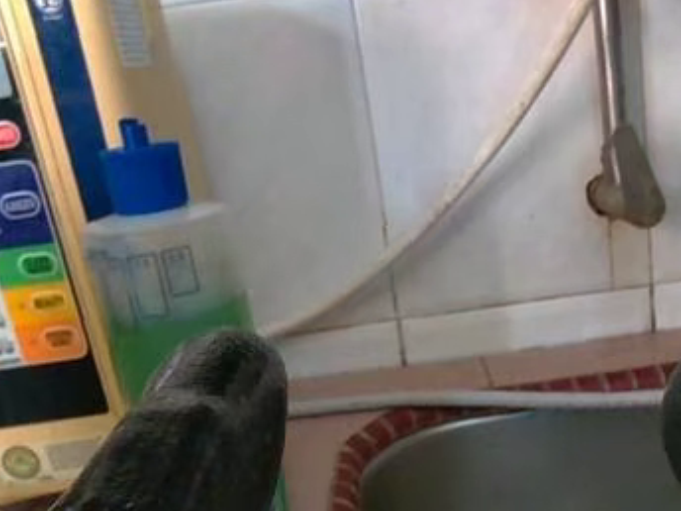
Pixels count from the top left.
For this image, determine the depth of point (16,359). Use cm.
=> Estimated at 41.3 cm.
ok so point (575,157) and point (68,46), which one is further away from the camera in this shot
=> Point (575,157) is further away.
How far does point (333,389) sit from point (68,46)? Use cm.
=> About 29.6 cm apart.
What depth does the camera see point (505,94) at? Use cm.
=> That's 55.7 cm.
